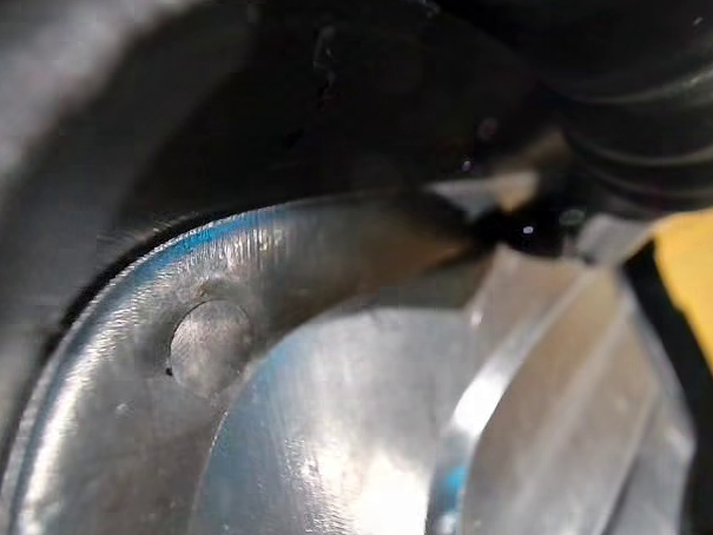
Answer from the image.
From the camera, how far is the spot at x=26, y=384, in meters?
around 0.050 meters
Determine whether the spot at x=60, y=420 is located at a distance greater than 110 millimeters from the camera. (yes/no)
no
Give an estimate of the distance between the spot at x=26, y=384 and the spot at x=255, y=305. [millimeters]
around 33 millimeters
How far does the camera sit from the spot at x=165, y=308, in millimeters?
around 61 millimeters
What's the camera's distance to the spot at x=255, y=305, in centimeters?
around 7.0 centimeters
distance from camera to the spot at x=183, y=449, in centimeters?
around 6.3 centimeters
